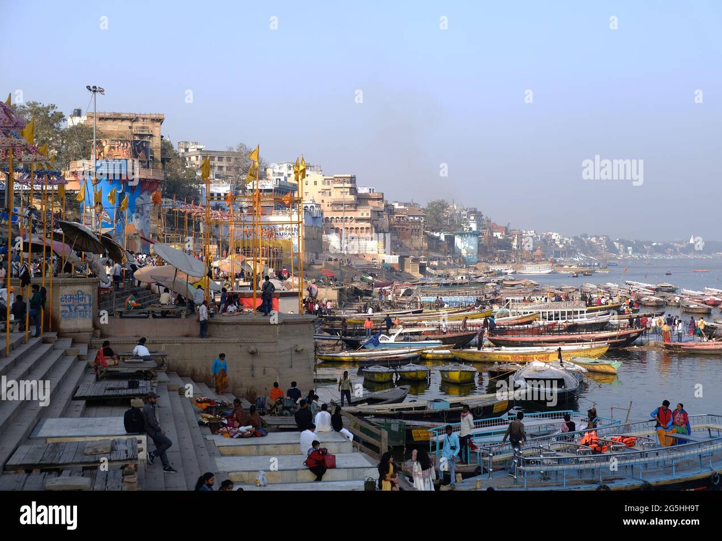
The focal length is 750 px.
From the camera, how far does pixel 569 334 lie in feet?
122

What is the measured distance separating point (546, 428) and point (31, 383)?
1065 centimetres

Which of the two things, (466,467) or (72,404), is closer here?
(72,404)

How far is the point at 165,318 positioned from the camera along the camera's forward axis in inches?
660

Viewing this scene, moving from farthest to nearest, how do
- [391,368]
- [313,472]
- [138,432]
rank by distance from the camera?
[391,368] > [313,472] > [138,432]

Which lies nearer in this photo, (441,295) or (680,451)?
(680,451)

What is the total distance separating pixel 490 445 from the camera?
14075 mm

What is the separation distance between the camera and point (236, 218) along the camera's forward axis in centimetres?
3618

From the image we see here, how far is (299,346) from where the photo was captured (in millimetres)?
17044

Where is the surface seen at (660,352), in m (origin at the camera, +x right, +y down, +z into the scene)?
(14.86, 4.06, 37.43)

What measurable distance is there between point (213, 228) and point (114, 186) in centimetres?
1438

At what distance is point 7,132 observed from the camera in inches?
573

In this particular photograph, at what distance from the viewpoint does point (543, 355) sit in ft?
106

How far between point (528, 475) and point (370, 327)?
26.8m

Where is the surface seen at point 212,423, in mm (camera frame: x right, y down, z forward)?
(-2410, 2470, 12199)

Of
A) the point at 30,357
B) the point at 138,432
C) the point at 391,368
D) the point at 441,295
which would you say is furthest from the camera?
the point at 441,295

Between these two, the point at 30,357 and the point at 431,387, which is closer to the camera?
the point at 30,357

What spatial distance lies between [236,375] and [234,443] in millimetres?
5121

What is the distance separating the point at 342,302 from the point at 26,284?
3959cm

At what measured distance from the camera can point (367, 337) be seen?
36.9 m

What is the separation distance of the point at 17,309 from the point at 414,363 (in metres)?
20.2

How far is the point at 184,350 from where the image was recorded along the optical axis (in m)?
16.2

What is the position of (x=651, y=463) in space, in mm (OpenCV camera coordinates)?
(4891, 3247, 12704)
